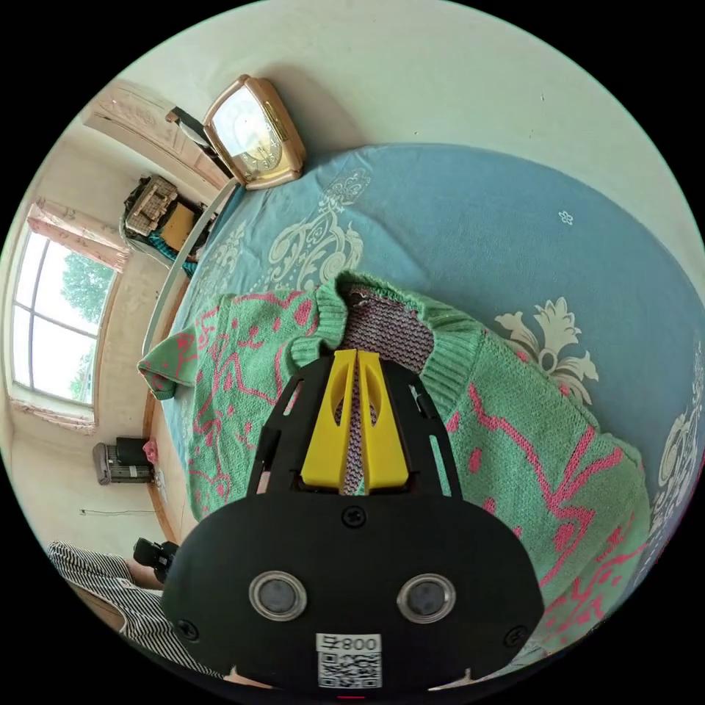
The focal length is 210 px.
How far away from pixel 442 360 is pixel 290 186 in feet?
2.025

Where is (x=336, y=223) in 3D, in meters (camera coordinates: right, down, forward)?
(-0.035, -0.243, 0.328)

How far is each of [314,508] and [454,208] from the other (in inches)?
13.69

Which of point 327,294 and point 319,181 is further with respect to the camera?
point 319,181

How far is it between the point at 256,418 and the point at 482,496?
32.2cm

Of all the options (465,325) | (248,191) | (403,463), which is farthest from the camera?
(248,191)

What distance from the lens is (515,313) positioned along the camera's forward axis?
0.179 m

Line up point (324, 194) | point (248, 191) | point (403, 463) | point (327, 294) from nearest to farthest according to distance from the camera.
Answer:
point (403, 463) → point (327, 294) → point (324, 194) → point (248, 191)

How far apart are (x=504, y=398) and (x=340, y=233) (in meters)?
0.340

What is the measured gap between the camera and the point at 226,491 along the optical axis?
0.308 meters

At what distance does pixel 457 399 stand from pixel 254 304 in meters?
0.341

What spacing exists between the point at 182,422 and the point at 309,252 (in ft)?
1.918

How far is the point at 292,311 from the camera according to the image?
289 millimetres

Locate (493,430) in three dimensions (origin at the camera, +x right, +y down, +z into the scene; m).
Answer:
(0.126, 0.067, 0.158)

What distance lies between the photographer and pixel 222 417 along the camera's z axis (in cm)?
33.6

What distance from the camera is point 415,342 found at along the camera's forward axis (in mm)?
218

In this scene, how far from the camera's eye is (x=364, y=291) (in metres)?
0.229

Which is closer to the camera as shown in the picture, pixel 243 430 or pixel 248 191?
pixel 243 430

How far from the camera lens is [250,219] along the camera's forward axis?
514 mm

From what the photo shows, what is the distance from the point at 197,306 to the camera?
555 millimetres

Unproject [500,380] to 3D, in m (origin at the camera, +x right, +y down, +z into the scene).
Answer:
(0.130, 0.020, 0.158)

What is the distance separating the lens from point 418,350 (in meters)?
0.214
